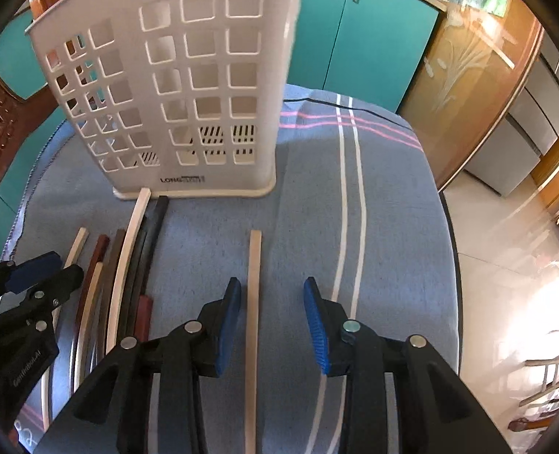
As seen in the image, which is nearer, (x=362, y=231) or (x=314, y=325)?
(x=314, y=325)

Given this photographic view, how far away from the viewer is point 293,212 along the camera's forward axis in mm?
148

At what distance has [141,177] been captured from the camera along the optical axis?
0.131 m

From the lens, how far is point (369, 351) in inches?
2.41

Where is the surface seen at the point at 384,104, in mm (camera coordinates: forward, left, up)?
(963, -554, 645)

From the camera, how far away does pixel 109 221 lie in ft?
0.431

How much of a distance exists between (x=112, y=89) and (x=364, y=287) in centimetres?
17.8

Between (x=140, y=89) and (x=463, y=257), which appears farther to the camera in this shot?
(x=463, y=257)

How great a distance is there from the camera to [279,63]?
0.077 metres

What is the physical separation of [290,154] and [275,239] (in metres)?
0.073

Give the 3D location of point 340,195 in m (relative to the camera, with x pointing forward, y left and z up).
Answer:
(0.155, -0.043, 0.022)

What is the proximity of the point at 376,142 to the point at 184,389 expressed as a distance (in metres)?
0.214

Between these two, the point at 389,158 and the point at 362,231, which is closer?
the point at 362,231

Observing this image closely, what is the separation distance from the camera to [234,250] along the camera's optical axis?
133 mm

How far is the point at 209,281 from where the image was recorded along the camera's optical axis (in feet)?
0.401

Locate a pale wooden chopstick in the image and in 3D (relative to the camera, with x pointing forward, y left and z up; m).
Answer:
[254,283], at (0.121, 0.014, -0.031)

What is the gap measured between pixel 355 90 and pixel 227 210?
112.9cm

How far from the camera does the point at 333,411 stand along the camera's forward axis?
0.089 m
